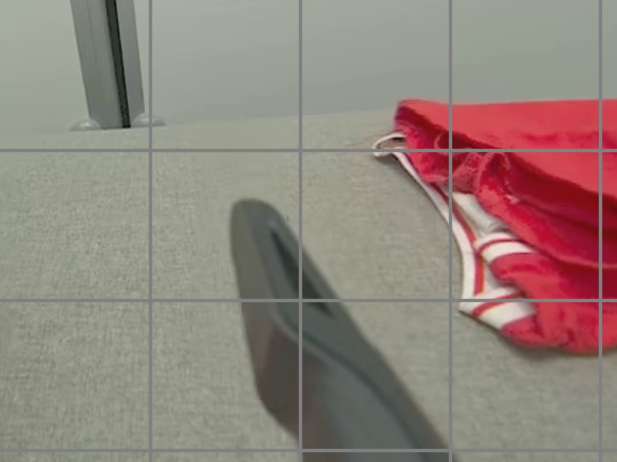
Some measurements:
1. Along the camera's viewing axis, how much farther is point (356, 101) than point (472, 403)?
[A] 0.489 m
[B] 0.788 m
A
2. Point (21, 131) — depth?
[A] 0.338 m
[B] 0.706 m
B
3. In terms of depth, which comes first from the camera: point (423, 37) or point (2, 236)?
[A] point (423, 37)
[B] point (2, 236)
B
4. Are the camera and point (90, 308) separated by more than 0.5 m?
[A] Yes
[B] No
B
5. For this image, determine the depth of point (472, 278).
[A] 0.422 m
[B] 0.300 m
B
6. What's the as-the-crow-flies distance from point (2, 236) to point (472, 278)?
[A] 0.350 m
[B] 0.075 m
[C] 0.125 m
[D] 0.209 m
D
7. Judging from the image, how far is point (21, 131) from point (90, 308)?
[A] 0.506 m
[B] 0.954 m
A
